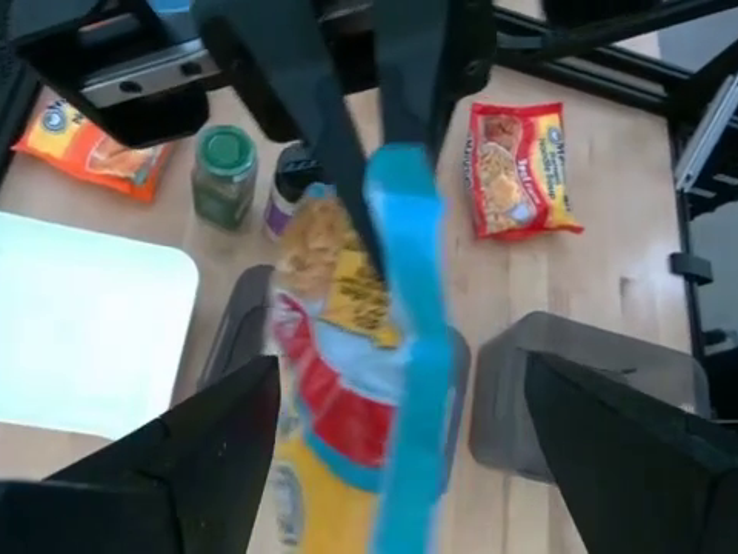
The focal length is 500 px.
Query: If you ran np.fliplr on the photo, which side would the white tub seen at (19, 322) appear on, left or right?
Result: right
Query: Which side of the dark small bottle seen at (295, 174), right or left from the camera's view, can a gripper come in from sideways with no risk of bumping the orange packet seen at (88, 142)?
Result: right
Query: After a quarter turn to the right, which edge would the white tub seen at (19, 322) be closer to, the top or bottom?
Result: top
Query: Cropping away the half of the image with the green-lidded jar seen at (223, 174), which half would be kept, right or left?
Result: right
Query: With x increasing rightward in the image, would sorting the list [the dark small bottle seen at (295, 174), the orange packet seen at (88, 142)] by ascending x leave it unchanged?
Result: no
